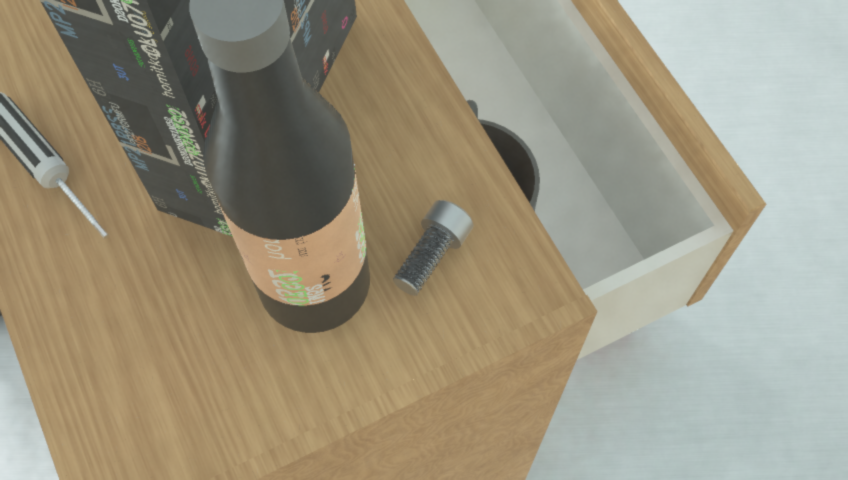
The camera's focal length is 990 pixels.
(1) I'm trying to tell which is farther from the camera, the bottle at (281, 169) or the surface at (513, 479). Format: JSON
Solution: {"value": "surface at (513, 479)"}
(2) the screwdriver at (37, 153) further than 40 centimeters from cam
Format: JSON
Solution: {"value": true}
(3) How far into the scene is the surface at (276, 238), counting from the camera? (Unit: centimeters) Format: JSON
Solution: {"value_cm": 41}
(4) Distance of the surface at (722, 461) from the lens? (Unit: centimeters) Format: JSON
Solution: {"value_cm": 98}
